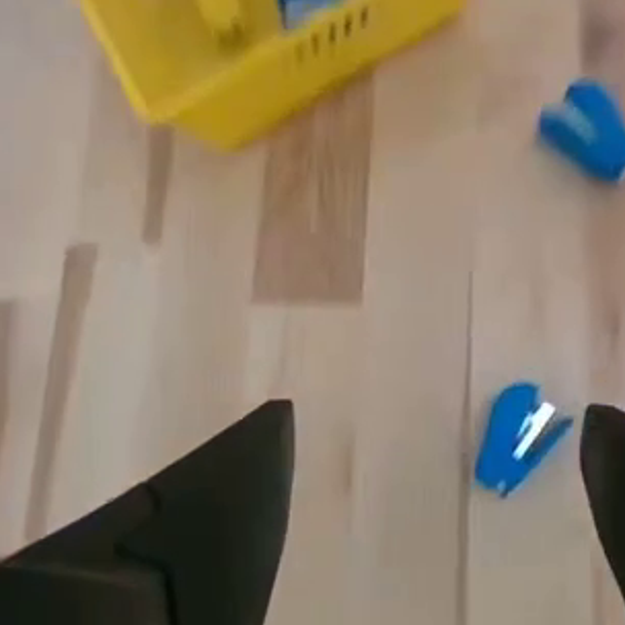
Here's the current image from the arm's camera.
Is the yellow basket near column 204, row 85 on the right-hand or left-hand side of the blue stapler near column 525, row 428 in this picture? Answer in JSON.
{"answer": "left"}
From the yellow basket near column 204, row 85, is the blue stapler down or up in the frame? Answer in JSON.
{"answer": "down"}
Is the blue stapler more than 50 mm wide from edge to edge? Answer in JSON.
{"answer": false}
